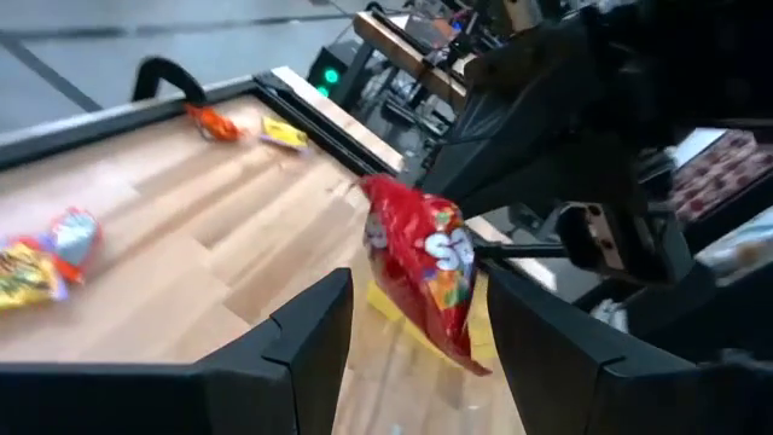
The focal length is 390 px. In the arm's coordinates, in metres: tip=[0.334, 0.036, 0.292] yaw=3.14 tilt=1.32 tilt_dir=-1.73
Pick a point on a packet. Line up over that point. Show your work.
Packet: pixel (422, 272)
Where the gripper would land: (425, 289)
Gap right in the image: about -0.002 m
Gap up in the image: about 0.003 m
Image right, in the arm's axes = (cos(yaw), sin(yaw)) = (cos(3.14), sin(3.14)) = (-1.000, 0.002)
Image up, in the arm's axes = (-sin(yaw), cos(yaw)) = (-0.002, -1.000)
Move = gap right * image right + gap up * image up = -0.002 * (-1.000, 0.002) + 0.003 * (-0.002, -1.000) = (0.002, -0.003) m
Target = tip + move = (0.334, 0.036) + (0.002, -0.003) = (0.336, 0.033) m
Distance to move = sqrt(0.002^2 + (-0.003)^2) = 0.004 m
Lined up before moving (within 0.02 m)? 0.004 < 0.02, so yes
